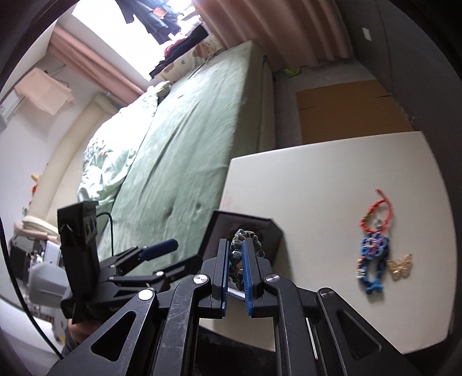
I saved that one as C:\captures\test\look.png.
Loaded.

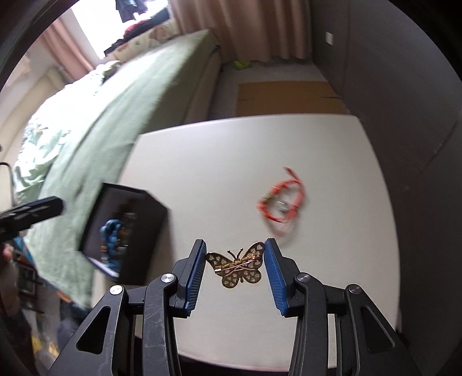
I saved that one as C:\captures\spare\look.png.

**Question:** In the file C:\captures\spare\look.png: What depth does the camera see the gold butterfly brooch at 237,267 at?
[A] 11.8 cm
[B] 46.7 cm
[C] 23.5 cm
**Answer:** A

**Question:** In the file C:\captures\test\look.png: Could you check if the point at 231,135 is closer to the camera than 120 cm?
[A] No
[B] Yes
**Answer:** B

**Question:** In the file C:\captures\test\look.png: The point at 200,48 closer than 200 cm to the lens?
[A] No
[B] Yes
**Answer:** B

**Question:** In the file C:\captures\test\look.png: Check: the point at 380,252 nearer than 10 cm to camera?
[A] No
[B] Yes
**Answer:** A

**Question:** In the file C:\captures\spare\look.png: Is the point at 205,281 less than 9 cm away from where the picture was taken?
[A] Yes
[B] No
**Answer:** B

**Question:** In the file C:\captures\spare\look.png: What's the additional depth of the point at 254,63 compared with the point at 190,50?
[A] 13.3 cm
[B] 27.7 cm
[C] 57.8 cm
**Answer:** C

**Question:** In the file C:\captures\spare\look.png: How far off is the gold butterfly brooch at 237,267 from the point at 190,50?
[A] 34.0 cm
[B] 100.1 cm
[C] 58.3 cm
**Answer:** B

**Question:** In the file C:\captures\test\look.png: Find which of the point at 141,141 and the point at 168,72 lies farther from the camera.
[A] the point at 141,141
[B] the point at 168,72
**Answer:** B

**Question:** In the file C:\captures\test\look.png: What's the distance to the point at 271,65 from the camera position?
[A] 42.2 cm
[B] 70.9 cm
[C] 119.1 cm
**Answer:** C

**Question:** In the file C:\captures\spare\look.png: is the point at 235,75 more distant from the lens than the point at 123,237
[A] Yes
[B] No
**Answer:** A

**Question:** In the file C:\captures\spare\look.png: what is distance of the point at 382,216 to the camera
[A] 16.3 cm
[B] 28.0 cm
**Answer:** A

